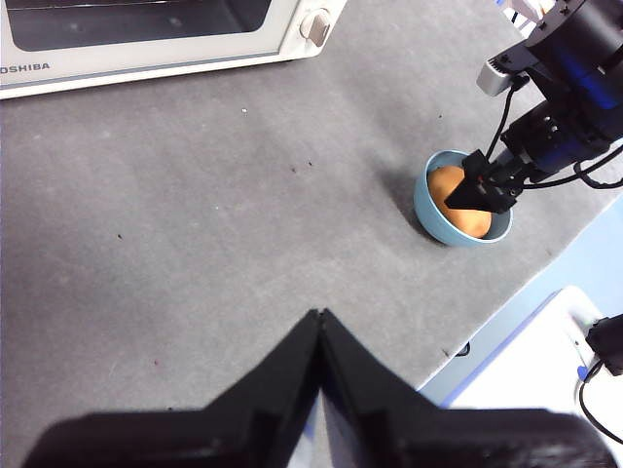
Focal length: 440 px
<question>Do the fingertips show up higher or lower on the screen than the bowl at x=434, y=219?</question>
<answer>lower</answer>
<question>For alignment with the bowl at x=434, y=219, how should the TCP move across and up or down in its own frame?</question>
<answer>right 0.123 metres, down 0.081 metres</answer>
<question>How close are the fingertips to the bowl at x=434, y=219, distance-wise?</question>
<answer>0.376 metres</answer>
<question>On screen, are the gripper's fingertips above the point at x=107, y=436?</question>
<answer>yes</answer>
